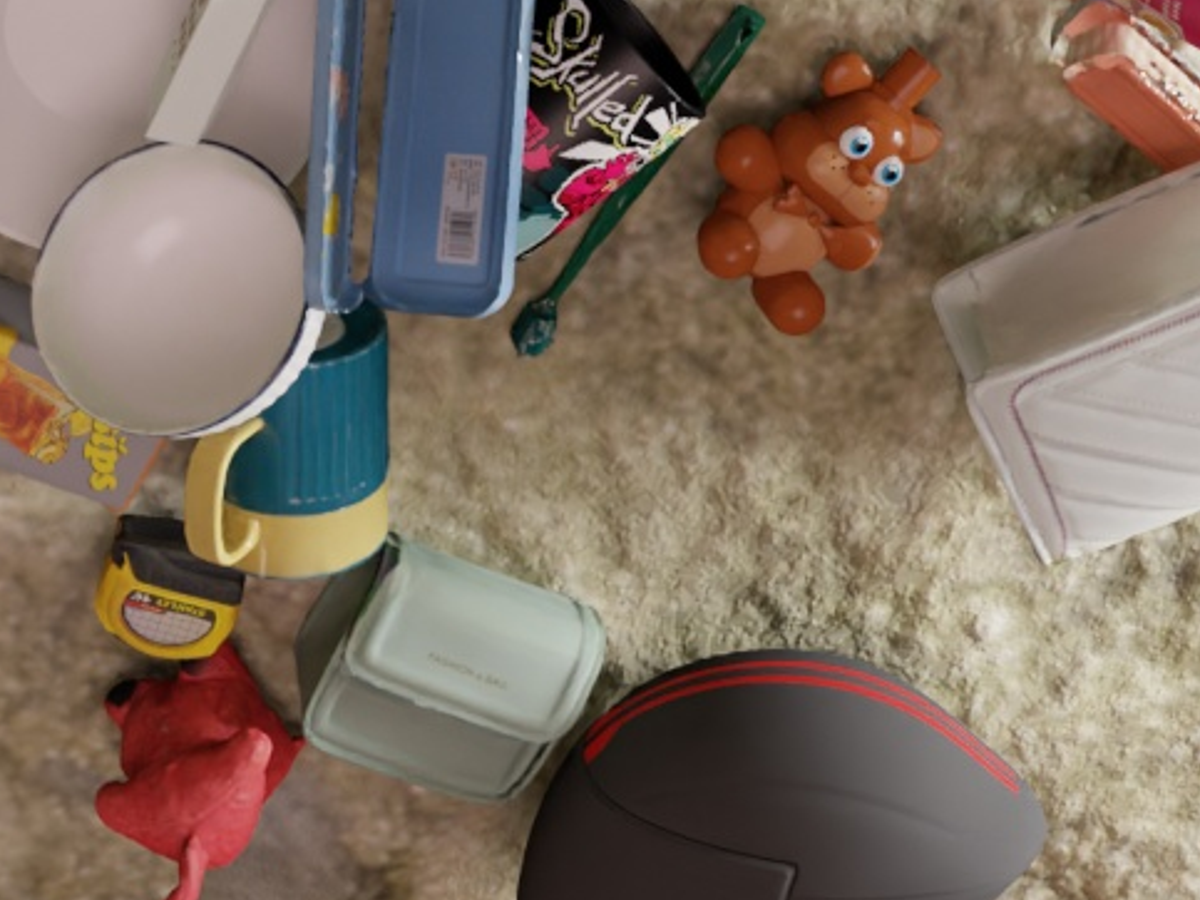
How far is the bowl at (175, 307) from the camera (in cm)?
90.9
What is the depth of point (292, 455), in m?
0.933
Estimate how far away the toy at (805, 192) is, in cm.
98.4
